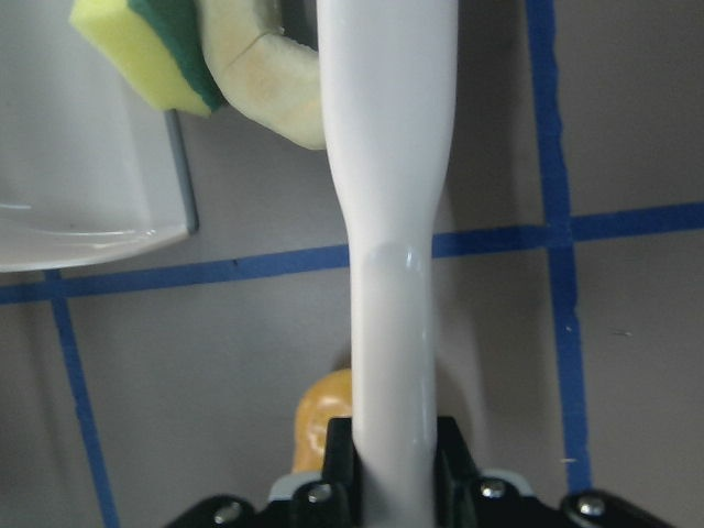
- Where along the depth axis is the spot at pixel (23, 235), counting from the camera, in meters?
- Close to 0.253 meters.
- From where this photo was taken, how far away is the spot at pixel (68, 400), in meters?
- Roughly 0.268 meters.
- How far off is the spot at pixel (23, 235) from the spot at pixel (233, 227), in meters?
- ~0.113 meters
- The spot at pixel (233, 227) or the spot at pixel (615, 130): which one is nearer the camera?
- The spot at pixel (615, 130), it seems.
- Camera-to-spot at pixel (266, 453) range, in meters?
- Around 0.247 meters.
